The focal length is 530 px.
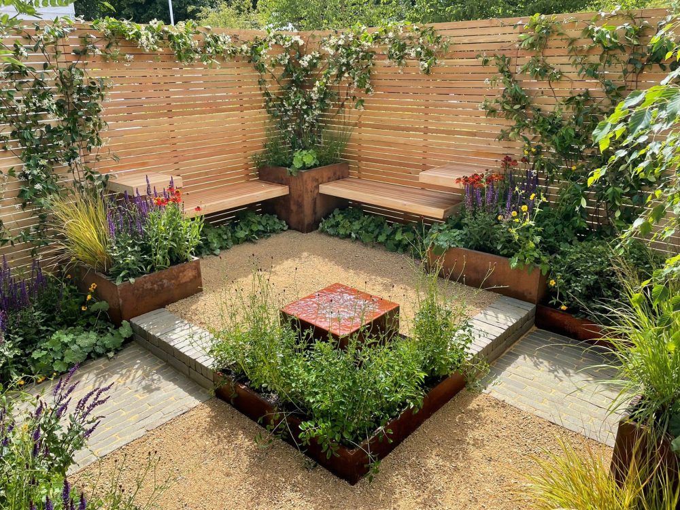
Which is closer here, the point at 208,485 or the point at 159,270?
the point at 208,485

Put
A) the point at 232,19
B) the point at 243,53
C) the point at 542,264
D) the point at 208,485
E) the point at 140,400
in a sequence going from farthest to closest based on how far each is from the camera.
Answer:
1. the point at 232,19
2. the point at 243,53
3. the point at 542,264
4. the point at 140,400
5. the point at 208,485

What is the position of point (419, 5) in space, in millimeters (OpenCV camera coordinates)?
(2122, -6638, 14070)

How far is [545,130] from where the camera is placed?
4.79 meters

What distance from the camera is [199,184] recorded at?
616cm

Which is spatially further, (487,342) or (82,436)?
(487,342)

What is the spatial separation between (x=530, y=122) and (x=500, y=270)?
152cm

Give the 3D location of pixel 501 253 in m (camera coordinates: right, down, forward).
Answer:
(1.39, -0.01, 4.57)

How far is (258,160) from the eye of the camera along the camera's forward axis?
6.66 meters

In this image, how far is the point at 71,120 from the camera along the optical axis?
4.66 metres

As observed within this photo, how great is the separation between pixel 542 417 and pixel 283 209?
4244 mm

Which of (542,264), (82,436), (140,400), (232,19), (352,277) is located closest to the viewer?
(82,436)

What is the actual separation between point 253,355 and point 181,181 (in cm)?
273

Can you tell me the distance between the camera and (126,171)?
536 centimetres

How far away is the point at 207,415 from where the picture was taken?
3.30m

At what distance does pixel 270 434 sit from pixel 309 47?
5.09 m

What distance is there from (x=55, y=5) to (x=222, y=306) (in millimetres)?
2821

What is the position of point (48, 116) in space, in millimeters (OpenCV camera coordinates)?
(-2533, -1203, 4605)

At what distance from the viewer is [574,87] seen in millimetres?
4730

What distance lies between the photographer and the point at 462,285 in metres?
4.86

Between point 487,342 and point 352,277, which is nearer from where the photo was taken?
point 487,342

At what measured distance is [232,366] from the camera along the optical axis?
135 inches

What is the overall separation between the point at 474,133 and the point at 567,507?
13.5 feet
